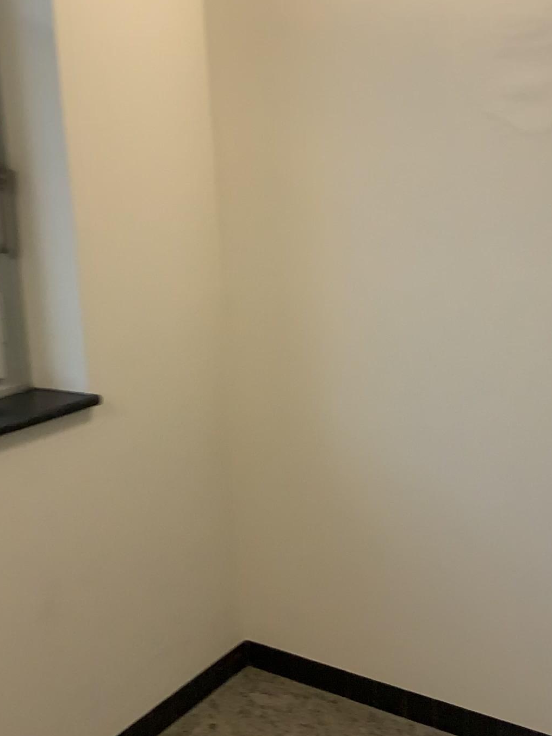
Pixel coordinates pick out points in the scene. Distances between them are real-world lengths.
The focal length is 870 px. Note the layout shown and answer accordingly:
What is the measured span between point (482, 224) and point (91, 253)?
1.04m

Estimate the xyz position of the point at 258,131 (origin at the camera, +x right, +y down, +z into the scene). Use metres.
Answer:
(-0.05, -0.71, 2.59)

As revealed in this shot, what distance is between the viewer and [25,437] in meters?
2.16

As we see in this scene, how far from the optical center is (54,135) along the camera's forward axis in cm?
220

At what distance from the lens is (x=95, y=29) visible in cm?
226

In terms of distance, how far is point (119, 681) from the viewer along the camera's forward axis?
8.39 ft

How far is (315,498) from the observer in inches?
108

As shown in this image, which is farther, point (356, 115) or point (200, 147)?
point (200, 147)

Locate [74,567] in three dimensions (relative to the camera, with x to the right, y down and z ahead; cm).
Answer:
(-55, 54, 236)

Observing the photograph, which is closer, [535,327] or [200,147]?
[535,327]

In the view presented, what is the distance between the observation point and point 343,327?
257 centimetres

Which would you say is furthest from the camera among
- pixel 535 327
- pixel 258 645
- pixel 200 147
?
pixel 258 645

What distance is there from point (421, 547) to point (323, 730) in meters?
0.63

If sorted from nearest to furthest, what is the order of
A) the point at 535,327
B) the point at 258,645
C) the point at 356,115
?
1. the point at 535,327
2. the point at 356,115
3. the point at 258,645

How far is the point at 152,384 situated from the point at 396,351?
727mm

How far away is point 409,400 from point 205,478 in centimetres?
75

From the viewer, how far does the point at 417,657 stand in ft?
8.74

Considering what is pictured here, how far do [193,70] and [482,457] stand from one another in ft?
4.71

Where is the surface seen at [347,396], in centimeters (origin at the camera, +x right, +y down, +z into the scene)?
(21, 8, 261)

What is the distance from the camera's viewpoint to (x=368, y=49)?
234cm

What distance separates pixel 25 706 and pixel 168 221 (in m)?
1.39

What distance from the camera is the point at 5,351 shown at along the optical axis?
236 centimetres
